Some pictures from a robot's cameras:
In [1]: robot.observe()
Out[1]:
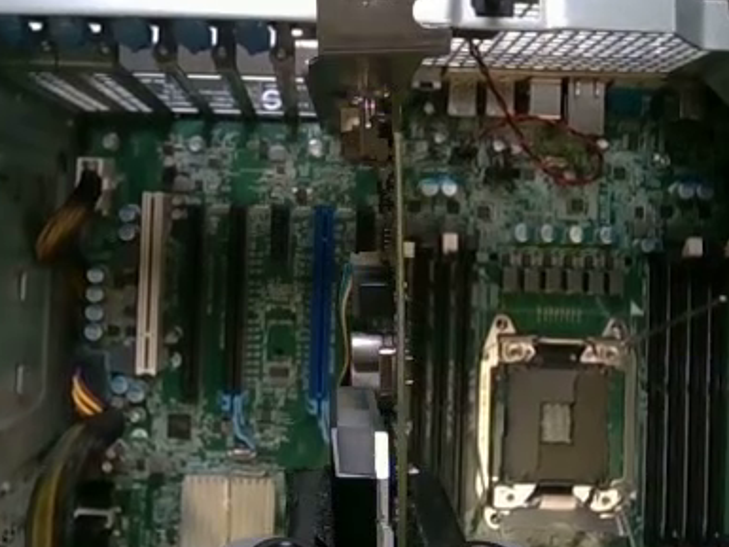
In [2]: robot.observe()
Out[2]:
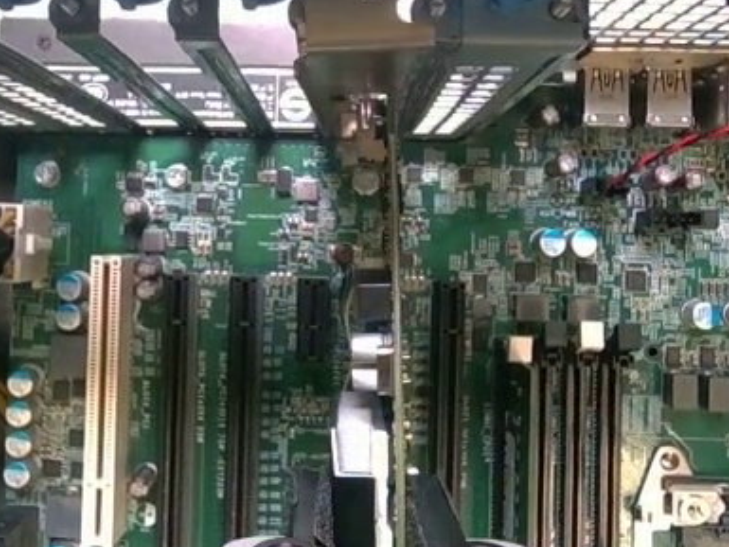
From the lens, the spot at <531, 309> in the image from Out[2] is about 23.1 cm away.
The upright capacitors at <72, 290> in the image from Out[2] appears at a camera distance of 22.2 cm.
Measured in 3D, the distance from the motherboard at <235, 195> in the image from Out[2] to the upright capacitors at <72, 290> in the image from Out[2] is 5.7 cm.
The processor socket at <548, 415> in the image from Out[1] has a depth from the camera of 37.3 cm.
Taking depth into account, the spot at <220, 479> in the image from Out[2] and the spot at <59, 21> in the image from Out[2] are 15.3 cm apart.
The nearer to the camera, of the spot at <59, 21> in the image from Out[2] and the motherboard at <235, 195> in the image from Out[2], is the spot at <59, 21> in the image from Out[2].
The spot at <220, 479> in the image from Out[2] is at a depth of 23.1 cm.
